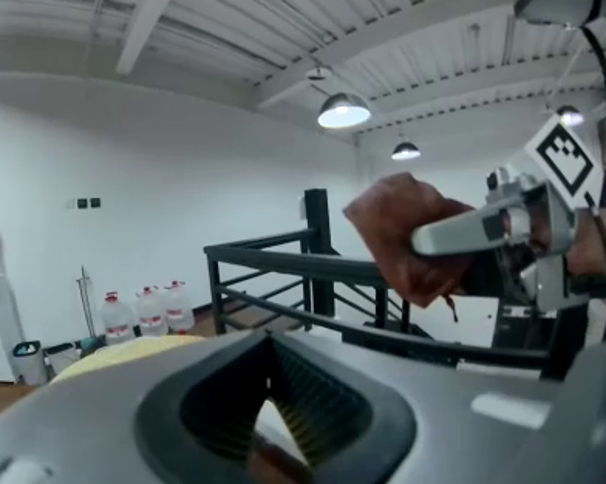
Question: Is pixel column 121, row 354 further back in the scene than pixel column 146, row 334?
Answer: Nope.

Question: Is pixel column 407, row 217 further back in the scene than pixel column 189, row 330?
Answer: Nope.

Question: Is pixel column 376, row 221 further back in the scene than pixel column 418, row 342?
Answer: Nope.

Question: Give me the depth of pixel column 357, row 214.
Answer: Roughly 0.262 metres.

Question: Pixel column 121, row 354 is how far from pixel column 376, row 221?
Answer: Roughly 0.800 metres.

